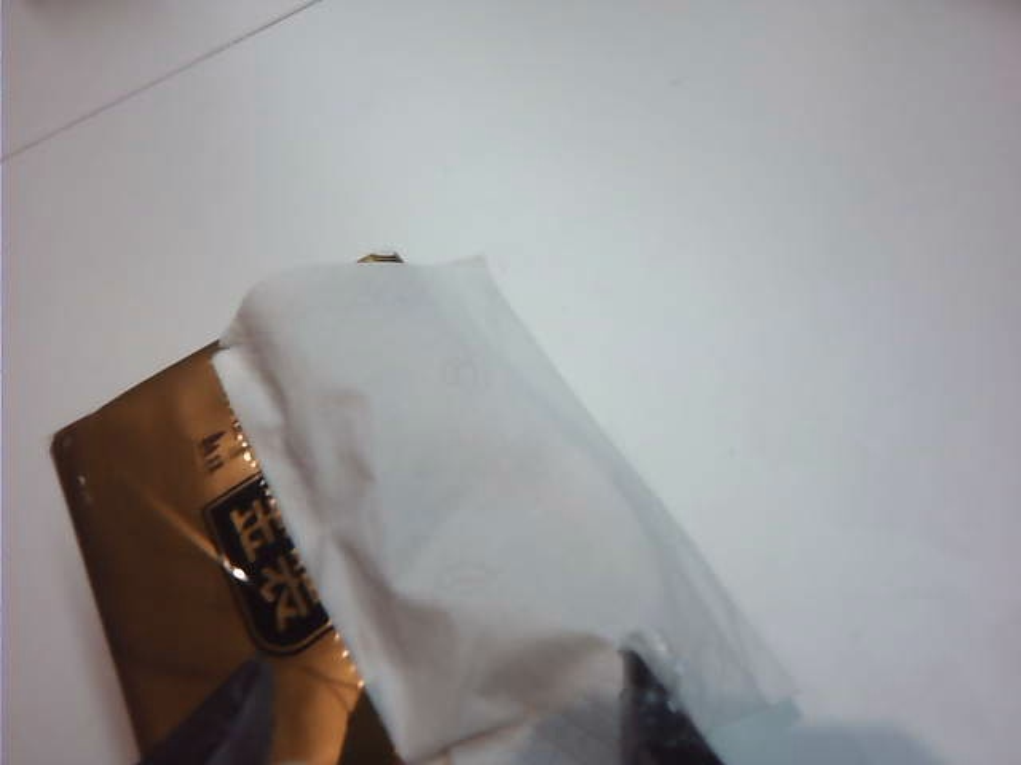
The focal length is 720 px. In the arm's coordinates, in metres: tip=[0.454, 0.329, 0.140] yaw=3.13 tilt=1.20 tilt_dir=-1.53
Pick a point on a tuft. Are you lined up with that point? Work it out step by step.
Tuft: pixel (465, 509)
Where the gripper would land if it went straight down: (488, 714)
Offset right in the image ≈ -0.004 m
Offset up in the image ≈ 0.035 m
Image right, in the arm's axes = (cos(yaw), sin(yaw)) = (cos(3.13), sin(3.13)) = (-1.000, 0.012)
Image up, in the arm's axes = (-sin(yaw), cos(yaw)) = (-0.012, -1.000)
Move = offset right × image right + offset up × image up = -0.004 × (-1.000, 0.012) + 0.035 × (-0.012, -1.000) = (0.004, -0.035) m
Target = tip + move = (0.454, 0.329) + (0.004, -0.035) = (0.458, 0.294) m
Length of the move = √(0.004² + (-0.035)²) = 0.035 m
Lined up (within 0.02 m)? 0.035 ≥ 0.02, so no
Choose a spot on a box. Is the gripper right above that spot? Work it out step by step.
Box: pixel (160, 558)
Where the gripper would land if it went straight down: (488, 714)
Offset right in the image ≈ -0.069 m
Offset up in the image ≈ 0.031 m
Image right, in the arm's axes = (cos(yaw), sin(yaw)) = (cos(3.13), sin(3.13)) = (-1.000, 0.012)
Image up, in the arm's axes = (-sin(yaw), cos(yaw)) = (-0.012, -1.000)
Move = offset right × image right + offset up × image up = -0.069 × (-1.000, 0.012) + 0.031 × (-0.012, -1.000) = (0.069, -0.032) m
Target = tip + move = (0.454, 0.329) + (0.069, -0.032) = (0.523, 0.297) m
Length of the move = √(0.069² + (-0.032)²) = 0.076 m
Lined up (within 0.02 m)? 0.076 ≥ 0.02, so no
